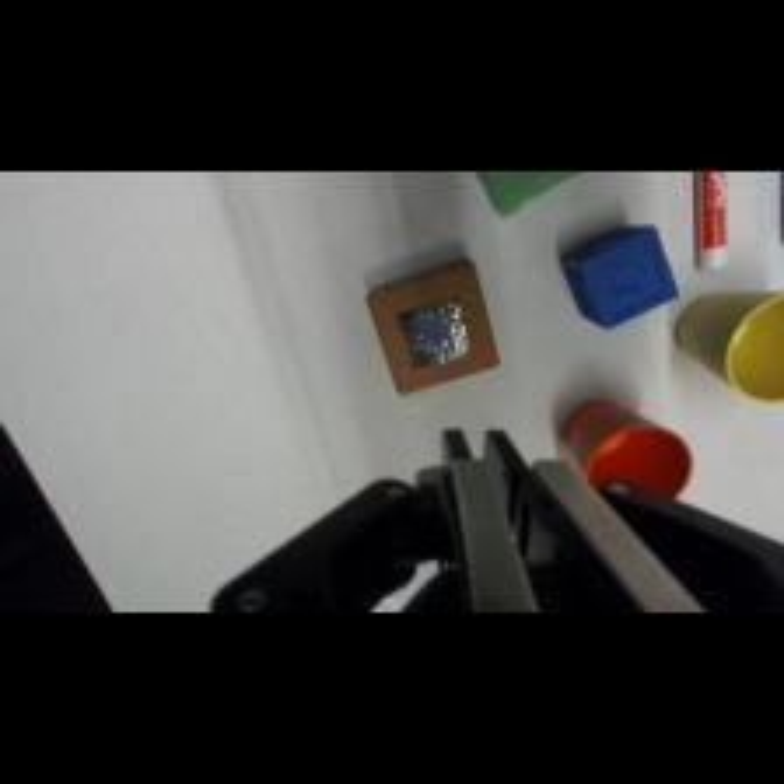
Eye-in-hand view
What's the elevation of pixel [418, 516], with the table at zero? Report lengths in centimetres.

29 cm

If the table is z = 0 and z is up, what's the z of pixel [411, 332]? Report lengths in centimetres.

4 cm

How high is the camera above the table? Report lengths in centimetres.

38 cm

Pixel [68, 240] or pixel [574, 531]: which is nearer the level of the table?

Pixel [68, 240]

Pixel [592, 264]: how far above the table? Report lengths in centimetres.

5 cm

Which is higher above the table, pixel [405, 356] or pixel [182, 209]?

Pixel [405, 356]

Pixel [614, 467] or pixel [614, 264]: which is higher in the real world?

Pixel [614, 264]

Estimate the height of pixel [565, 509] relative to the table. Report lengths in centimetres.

30 cm

